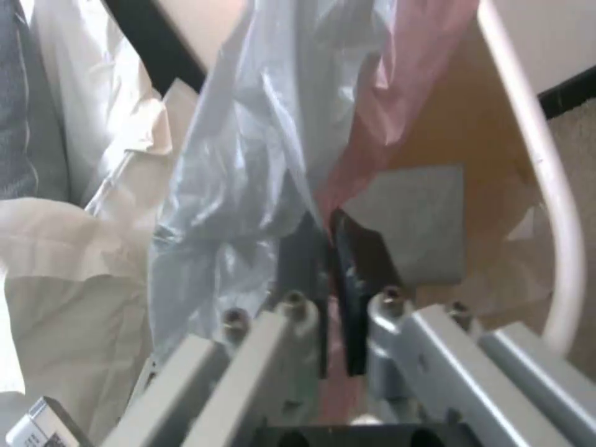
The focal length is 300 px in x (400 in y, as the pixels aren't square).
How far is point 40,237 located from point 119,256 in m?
0.094

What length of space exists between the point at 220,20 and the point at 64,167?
15.80 inches

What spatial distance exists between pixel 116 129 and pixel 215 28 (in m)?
0.278

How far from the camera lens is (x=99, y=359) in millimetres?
408

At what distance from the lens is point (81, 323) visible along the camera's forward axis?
395 mm

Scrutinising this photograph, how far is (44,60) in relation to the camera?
589 millimetres

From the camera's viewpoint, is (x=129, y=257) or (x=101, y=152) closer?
(x=129, y=257)

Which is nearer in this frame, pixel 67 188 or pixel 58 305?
pixel 58 305

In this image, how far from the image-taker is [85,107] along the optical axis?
0.600 m

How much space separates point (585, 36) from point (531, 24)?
9.4 cm

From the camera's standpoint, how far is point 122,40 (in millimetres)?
609

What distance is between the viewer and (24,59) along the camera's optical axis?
542 millimetres

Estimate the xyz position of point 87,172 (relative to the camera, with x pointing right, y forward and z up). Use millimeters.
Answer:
(-430, 612, 76)

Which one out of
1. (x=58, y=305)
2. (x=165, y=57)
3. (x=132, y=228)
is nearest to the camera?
(x=58, y=305)

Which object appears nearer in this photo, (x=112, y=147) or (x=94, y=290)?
(x=94, y=290)

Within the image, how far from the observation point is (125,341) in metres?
0.441

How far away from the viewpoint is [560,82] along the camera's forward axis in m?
0.587

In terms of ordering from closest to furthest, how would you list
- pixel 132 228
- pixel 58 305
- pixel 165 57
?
pixel 58 305 → pixel 132 228 → pixel 165 57

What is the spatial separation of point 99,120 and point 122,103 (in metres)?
0.053

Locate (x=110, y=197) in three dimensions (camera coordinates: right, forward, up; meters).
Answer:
(-0.325, 0.522, 0.032)

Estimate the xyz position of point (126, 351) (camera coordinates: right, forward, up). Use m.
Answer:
(-0.251, 0.440, -0.143)

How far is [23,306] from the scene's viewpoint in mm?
325

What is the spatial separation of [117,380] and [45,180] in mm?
327
